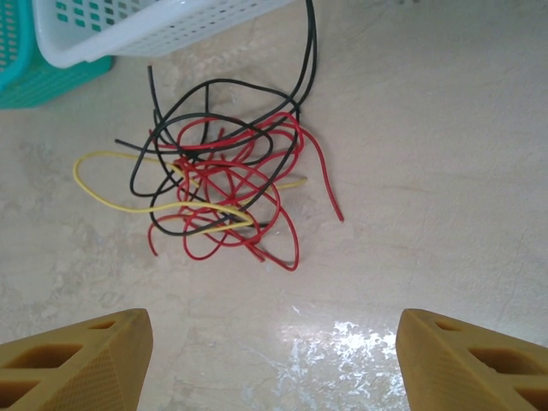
Operator: To grab the teal basket @ x=35, y=85, do I steer left or right?
Robot: Left.
Operator: Camera view: the white basket @ x=77, y=30 left or right of the gripper?
Robot: Left.
Operator: Determine the axial distance between the fingertips and the white basket @ x=77, y=30.
Robot: ~270 millimeters.
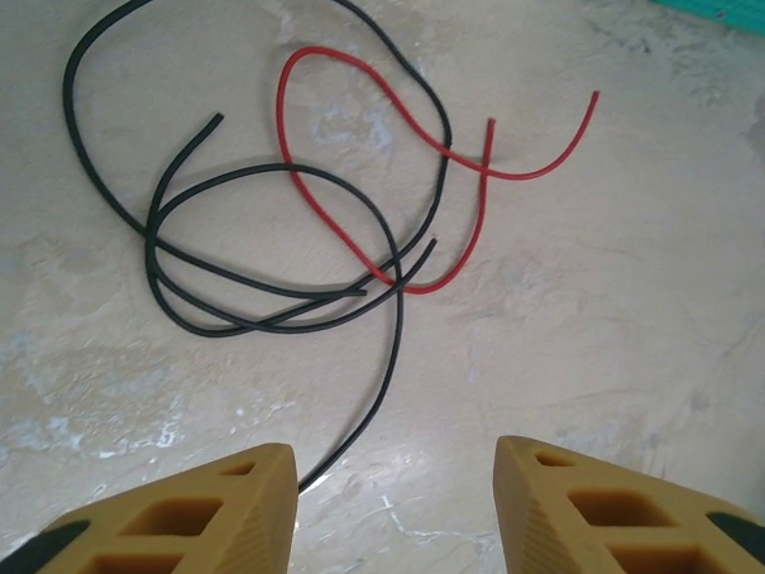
Operator: To grab the teal basket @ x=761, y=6, do I steer left or right?
Robot: Right.
Operator: Determine the axial distance between the fingertips and the teal basket.
Robot: ~295 millimeters.
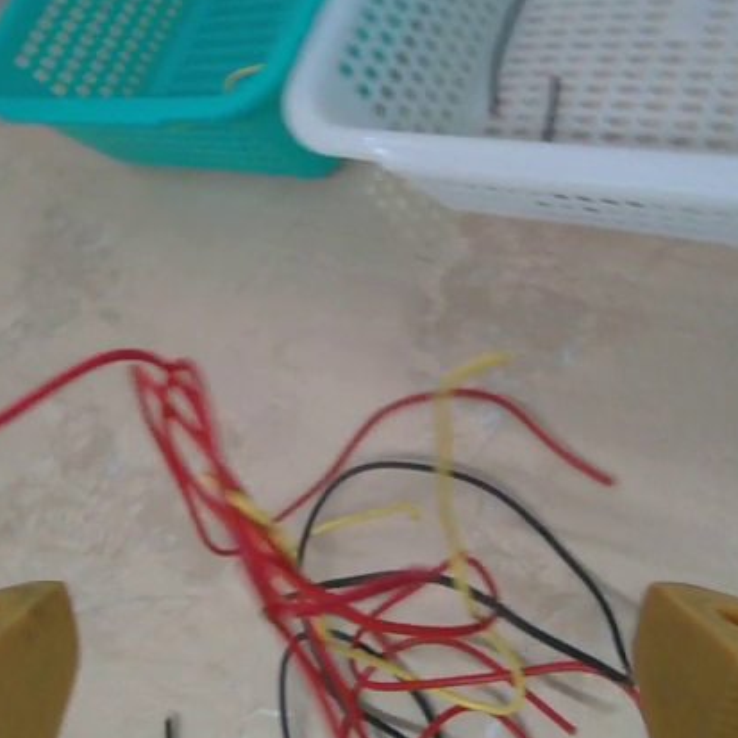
Operator: To grab the white basket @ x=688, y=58, do I steer left or right?
Robot: Right.
Operator: Determine the axial distance between the fingertips and the white basket.
Robot: ~310 millimeters.
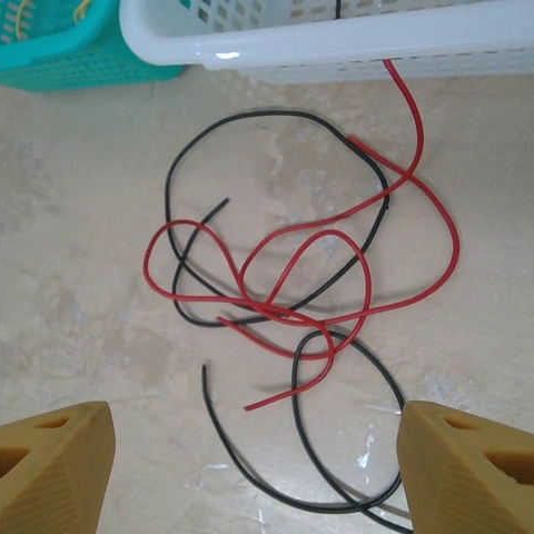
Operator: To grab the white basket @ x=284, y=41, do I steer left or right?
Robot: Right.
Operator: Determine the axial distance between the fingertips and the white basket.
Robot: ~138 millimeters.
